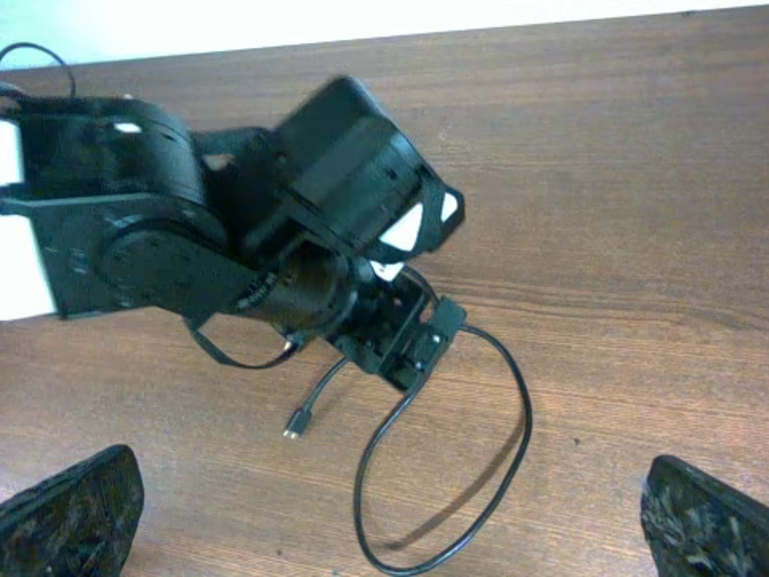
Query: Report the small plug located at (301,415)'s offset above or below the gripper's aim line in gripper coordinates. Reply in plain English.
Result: For the arm to point straight at the small plug located at (301,415), its up/down shift in gripper coordinates is 0.220 meters down.
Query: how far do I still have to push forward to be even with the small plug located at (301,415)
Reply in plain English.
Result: The axial distance from the jaws to the small plug located at (301,415) is 0.295 meters.
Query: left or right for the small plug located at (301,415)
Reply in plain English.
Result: To center on the small plug located at (301,415), the arm must translate left.
